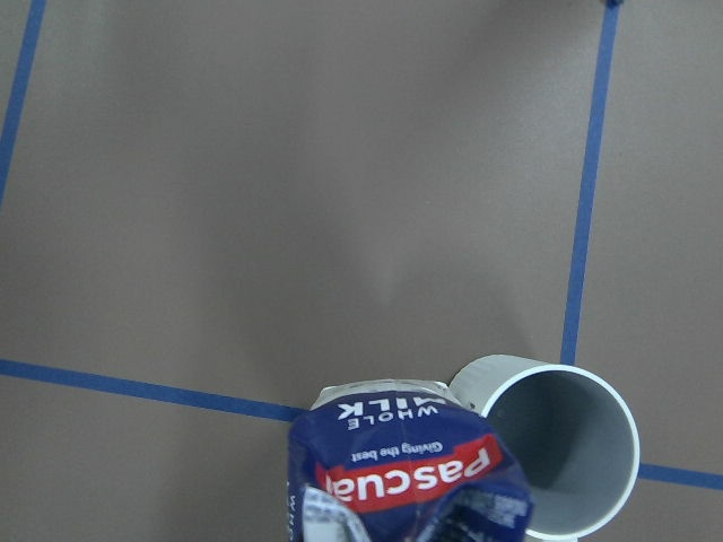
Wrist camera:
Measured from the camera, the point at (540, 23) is 361 millimeters away.
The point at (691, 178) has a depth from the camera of 357 millimeters.
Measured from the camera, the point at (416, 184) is 353 millimeters away.
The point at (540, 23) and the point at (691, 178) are 149 millimeters apart.
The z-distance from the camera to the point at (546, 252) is 352 millimeters.
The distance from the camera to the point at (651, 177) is 357 millimeters.
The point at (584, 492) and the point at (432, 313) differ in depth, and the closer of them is the point at (584, 492).
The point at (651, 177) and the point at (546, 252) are 89 millimeters apart.
